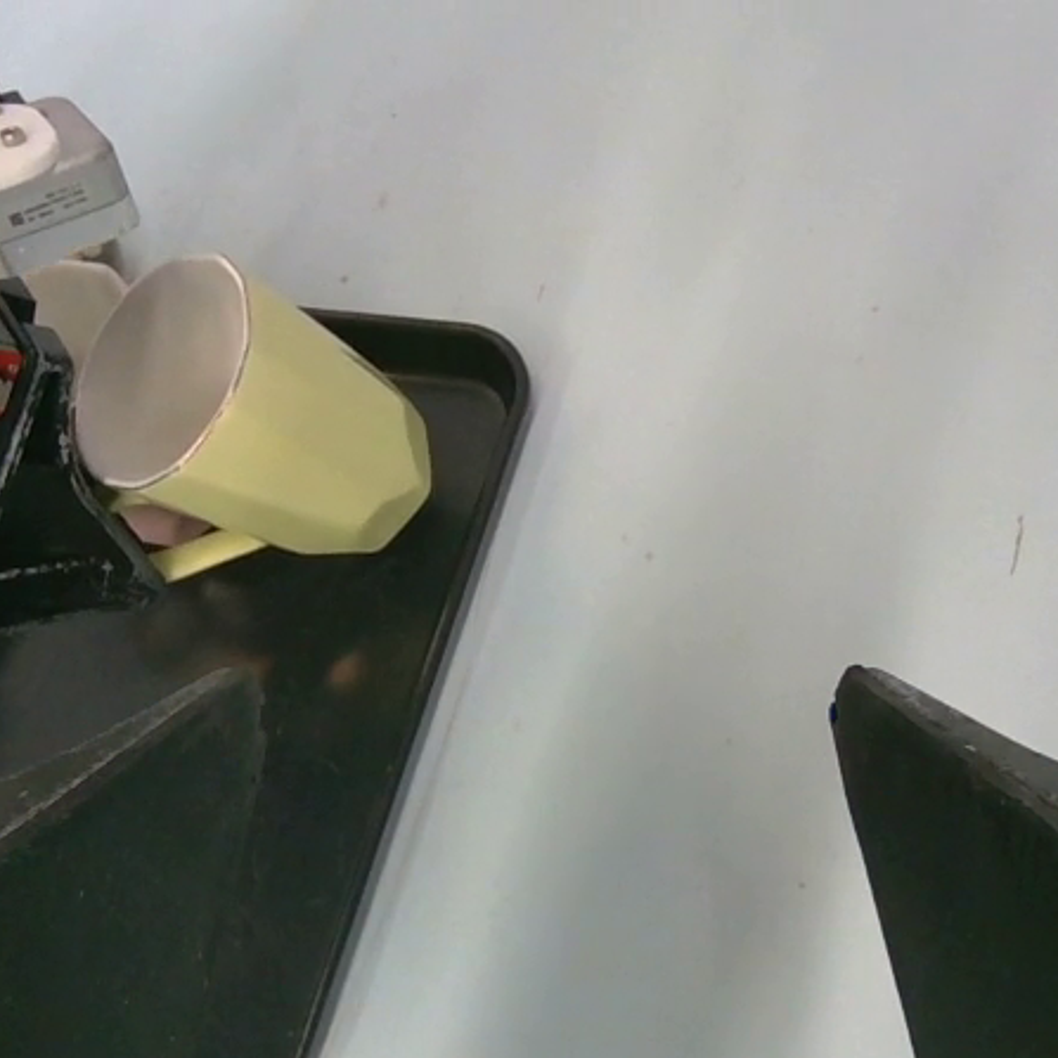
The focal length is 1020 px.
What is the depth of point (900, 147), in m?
0.47
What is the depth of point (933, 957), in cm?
11.4
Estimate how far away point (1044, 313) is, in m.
0.42
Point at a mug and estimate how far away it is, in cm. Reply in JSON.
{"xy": [244, 427], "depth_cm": 31.5}
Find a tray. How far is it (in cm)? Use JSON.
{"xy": [337, 621], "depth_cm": 42.7}
